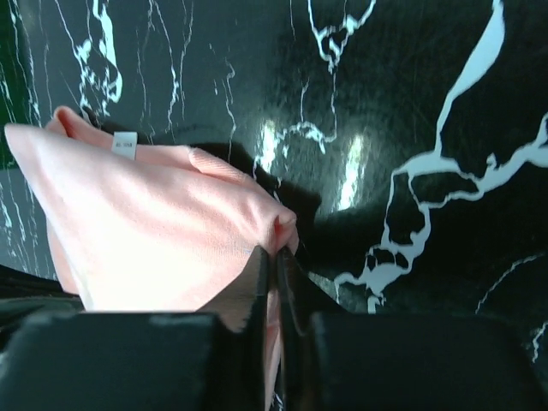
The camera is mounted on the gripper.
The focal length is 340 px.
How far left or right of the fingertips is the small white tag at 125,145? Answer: Left: 0.09 metres
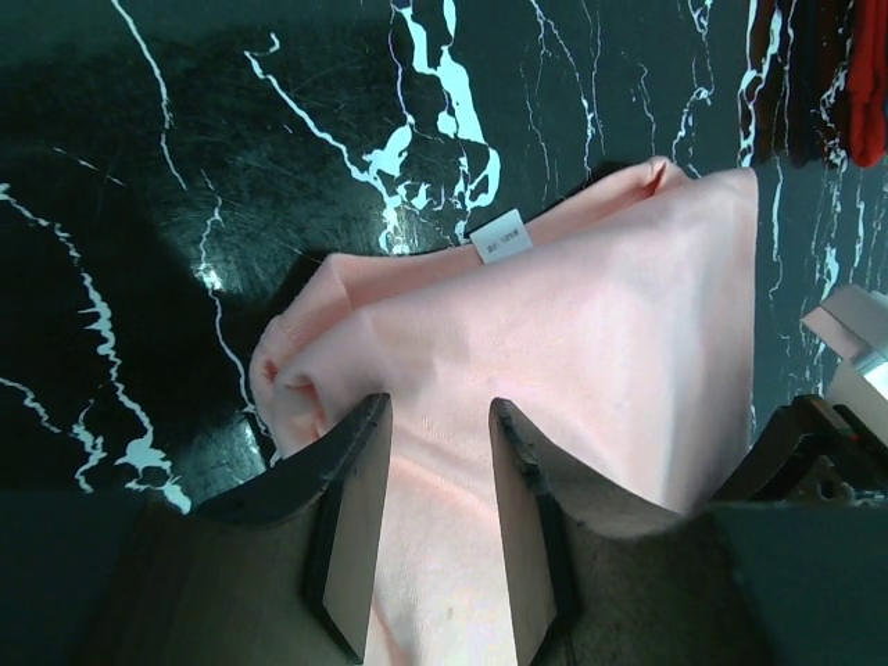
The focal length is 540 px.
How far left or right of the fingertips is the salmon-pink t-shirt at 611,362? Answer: Right: 0.06 metres
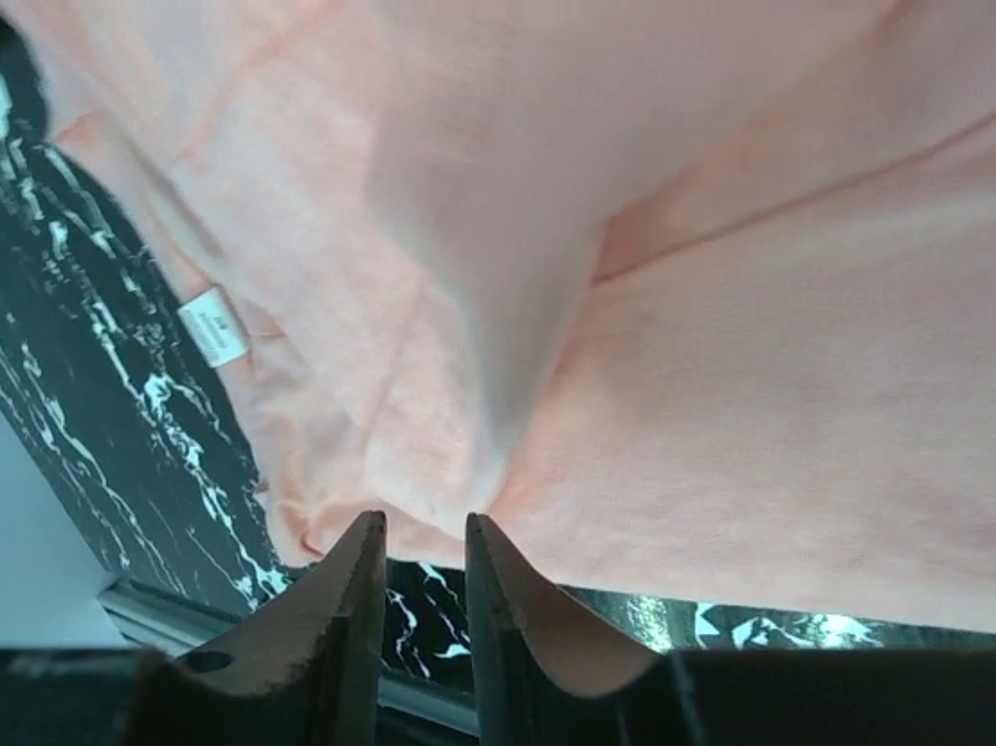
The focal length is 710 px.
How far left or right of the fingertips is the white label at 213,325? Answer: Left: 0.08 metres
